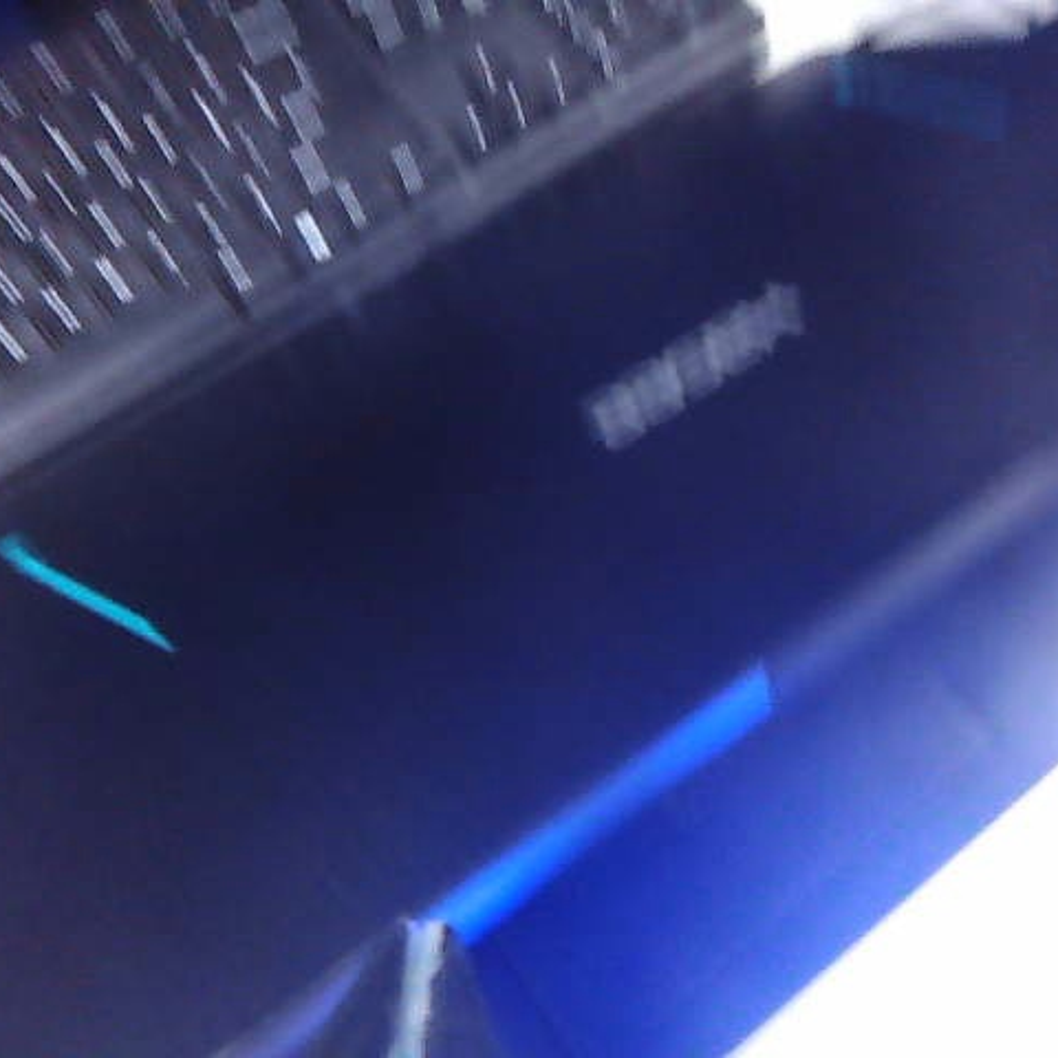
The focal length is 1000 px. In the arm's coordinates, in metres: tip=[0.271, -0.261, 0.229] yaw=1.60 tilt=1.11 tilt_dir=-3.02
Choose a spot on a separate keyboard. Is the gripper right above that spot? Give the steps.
Separate keyboard: pixel (126, 221)
Where the gripper would land: below the picture
Offset right in the picture ≈ -0.145 m
Offset up in the picture ≈ 0.249 m
Picture right, in the arm's axes = (cos(yaw), sin(yaw)) = (cos(1.60), sin(1.60)) = (-0.029, 1.000)
Picture up, in the arm's axes = (-sin(yaw), cos(yaw)) = (-1.000, -0.029)
Move = offset right × picture right + offset up × picture up = -0.145 × (-0.029, 1.000) + 0.249 × (-1.000, -0.029) = (-0.245, -0.152) m
New position = tip + move = (0.271, -0.261) + (-0.245, -0.152) = (0.026, -0.413) m
Distance to move = √((-0.245)² + (-0.152)²) = 0.288 m
Lined up (within 0.02 m)? 0.288 ≥ 0.02, so no
